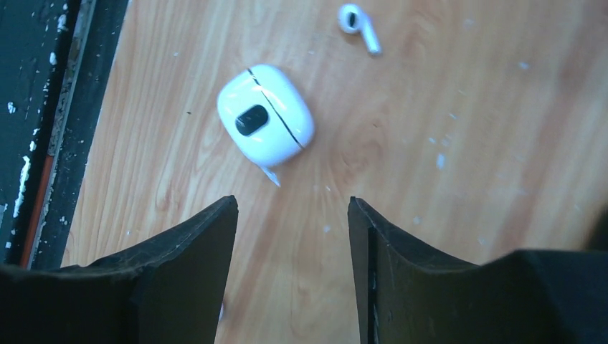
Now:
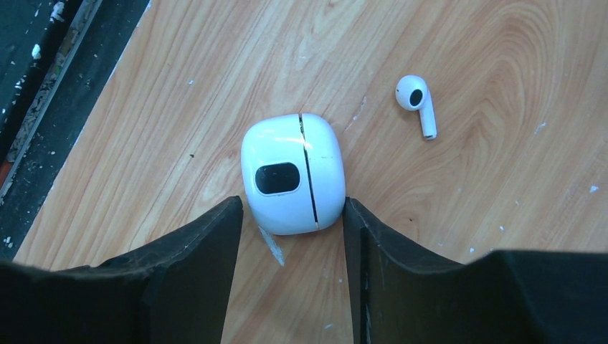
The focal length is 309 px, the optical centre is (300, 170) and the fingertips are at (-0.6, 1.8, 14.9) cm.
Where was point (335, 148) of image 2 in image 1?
[290, 85]
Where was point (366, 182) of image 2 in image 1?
[332, 101]
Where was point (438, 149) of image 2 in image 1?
[385, 62]
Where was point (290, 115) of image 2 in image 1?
[251, 68]
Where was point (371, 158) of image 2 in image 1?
[331, 81]
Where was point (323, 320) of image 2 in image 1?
[321, 225]
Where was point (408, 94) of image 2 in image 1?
[345, 19]
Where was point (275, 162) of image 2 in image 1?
[246, 109]
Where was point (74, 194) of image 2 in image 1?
[105, 164]
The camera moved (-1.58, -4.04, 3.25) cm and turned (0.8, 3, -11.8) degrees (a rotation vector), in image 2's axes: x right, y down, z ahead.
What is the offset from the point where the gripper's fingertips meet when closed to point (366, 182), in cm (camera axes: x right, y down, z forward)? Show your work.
Same point in image 1: (332, 101)
Lens distortion: small
Without the rotation = (332, 101) rotated by (-0.8, -3, 11.8) degrees = (329, 112)
Shift in y = 112 - 182 = -70 px
Pixels from centre = 112 - 170 = -58 px
Depth = (focal length * move down - pixels from centre * move ahead) / shift = (309 * (-4.04) - (-58) * 3.25) / (-70) = (-1248.36 - (-188.5)) / (-70) = -1059.86 / (-70) = 15.1 cm
Right of the camera = (x - centre x) * depth / focal length = (366 - 300) * 15.1 / 309 = 3.2 cm
Down from the camera = (y - centre y) * depth / focal length = (182 - 170) * 15.1 / 309 = 0.6 cm
From the fingertips = (right, down, depth) - fingertips = (3.2, 0.6, 15.1) - (-0.6, 1.8, 14.9) = (3.8, -1.2, 0.2) cm
Between the fingers? maybe
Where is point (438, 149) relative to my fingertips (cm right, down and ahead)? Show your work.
Same point in image 1: (385, 62)
Lens distortion: small
Without the rotation = (385, 62) rotated by (-0.8, -3, 11.8) degrees = (387, 86)
Shift in y = 86 - 149 = -63 px
Pixels from centre = 86 - 170 = -84 px
Depth = (focal length * move down - pixels from centre * move ahead) / shift = (309 * (-4.04) - (-84) * 3.25) / (-63) = (-1248.36 - (-273)) / (-63) = -975.36 / (-63) = 15.5 cm
Right of the camera = (x - centre x) * depth / focal length = (438 - 300) * 15.5 / 309 = 6.9 cm
Down from the camera = (y - centre y) * depth / focal length = (149 - 170) * 15.5 / 309 = -1.1 cm
From the fingertips = (right, down, depth) - fingertips = (6.9, -1.1, 15.5) - (-0.6, 1.8, 14.9) = (7.5, -2.9, 0.6) cm
Between the fingers? no
